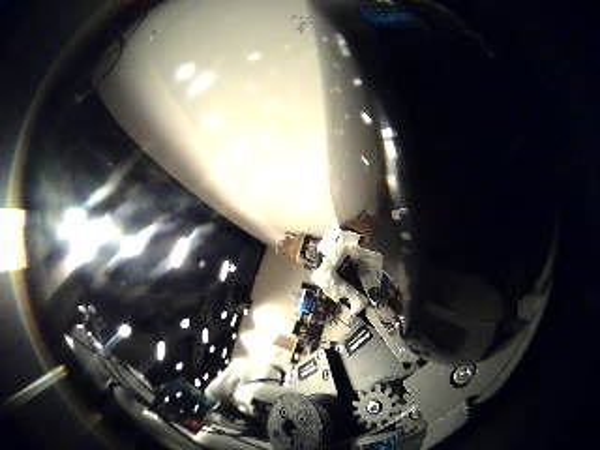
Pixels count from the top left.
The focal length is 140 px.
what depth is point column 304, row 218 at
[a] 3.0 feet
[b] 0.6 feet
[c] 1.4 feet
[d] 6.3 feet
[d]
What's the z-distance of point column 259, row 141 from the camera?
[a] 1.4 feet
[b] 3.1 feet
[b]
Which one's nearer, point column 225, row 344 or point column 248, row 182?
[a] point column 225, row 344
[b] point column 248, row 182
[b]
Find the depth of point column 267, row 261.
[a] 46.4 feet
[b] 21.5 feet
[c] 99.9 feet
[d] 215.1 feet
[b]
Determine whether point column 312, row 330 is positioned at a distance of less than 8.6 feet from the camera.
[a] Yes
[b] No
[b]
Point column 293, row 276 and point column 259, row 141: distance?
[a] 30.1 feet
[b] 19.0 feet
[b]
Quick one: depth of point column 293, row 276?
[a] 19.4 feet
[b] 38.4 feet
[a]
